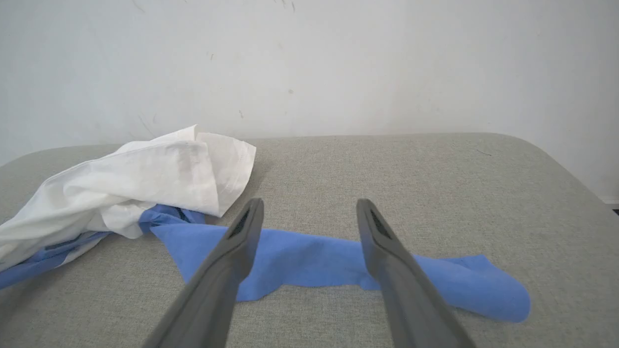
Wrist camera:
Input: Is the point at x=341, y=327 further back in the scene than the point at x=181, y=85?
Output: no
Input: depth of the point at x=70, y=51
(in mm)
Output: 518 millimetres
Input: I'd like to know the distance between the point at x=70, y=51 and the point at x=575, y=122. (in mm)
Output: 1138 millimetres
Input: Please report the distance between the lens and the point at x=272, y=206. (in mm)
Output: 292 millimetres
